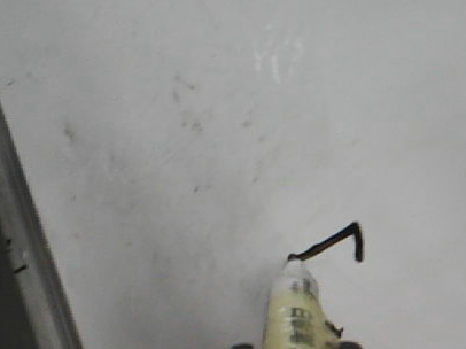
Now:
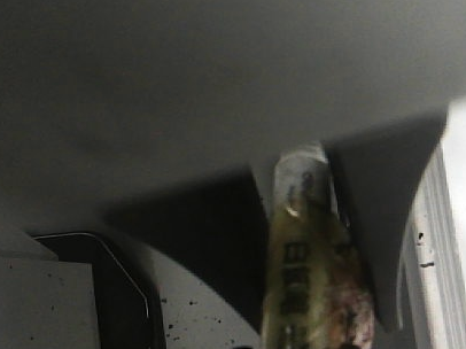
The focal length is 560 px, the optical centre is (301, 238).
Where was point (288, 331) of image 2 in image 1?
moved
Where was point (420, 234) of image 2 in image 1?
[8, 241]
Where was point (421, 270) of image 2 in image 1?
[16, 276]
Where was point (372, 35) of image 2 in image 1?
out of view
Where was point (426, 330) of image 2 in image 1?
[32, 337]
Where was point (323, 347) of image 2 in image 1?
moved
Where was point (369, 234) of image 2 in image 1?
moved
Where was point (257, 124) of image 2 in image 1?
out of view
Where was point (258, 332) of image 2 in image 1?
moved
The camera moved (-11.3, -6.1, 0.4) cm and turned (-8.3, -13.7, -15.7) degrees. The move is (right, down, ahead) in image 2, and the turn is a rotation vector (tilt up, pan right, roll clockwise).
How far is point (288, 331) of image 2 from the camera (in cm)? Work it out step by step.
In image 1: it moved, so can't triangulate
Depth by eye ≈ 11.5 cm
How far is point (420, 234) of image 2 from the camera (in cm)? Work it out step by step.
In image 1: (8, 241)
Lens distortion: small
With the camera's turn undone = (8, 241) rotated by (8.3, 13.7, 15.7) degrees = (177, 106)
Shift in x = 177 − 420 = -243 px
Pixels from centre = 177 − 301 = -124 px
Depth = (focal length × move right − pixels from centre × move ahead) ÷ shift = (560 × (-11.3) − (-124) × 0.4) ÷ (-243) = (-6328 − (-49.6)) ÷ (-243) = -6278.4 ÷ (-243) = 25.8 cm
